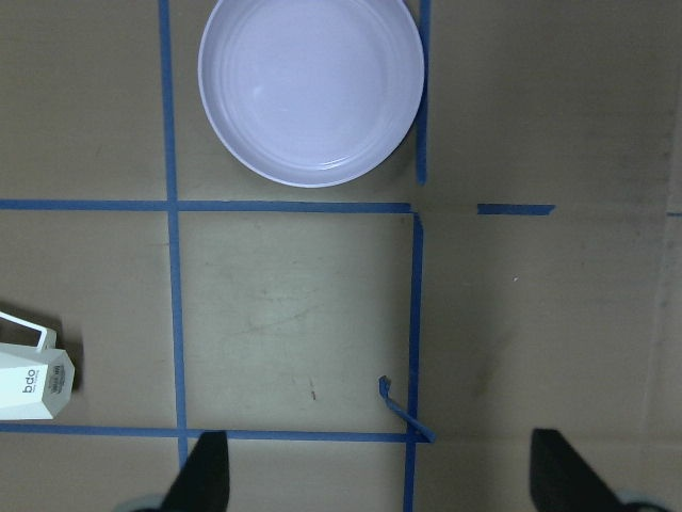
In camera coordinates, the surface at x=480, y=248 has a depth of 48 cm.
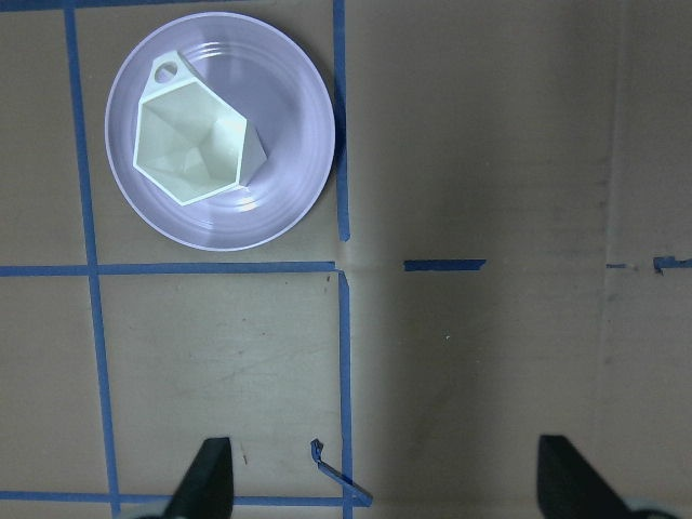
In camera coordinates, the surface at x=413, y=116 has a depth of 44 cm.
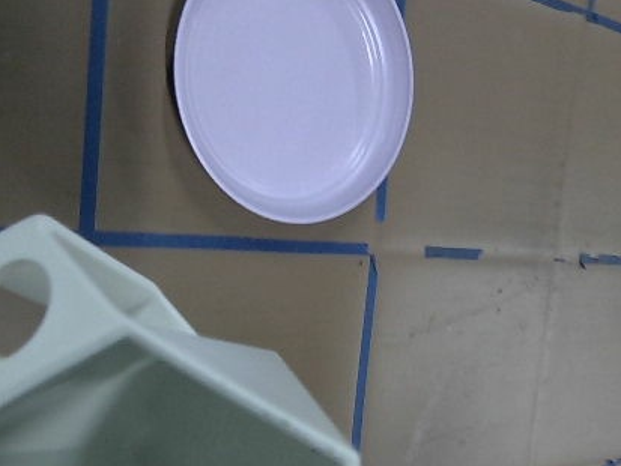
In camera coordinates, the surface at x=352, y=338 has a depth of 57 cm.
